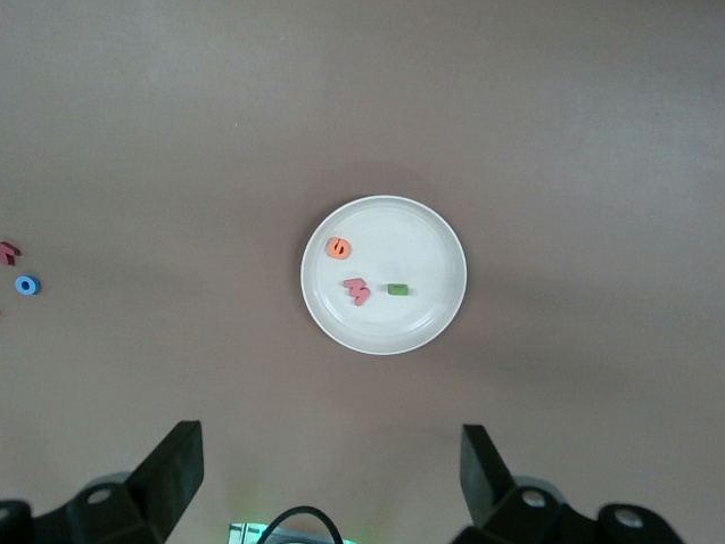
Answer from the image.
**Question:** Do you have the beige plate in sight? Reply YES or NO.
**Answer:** YES

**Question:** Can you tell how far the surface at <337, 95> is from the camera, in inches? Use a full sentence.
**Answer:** The depth of the surface at <337, 95> is 19.5 inches.

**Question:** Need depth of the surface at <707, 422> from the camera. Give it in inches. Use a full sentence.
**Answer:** The range from the camera to the surface at <707, 422> is 23.5 inches.

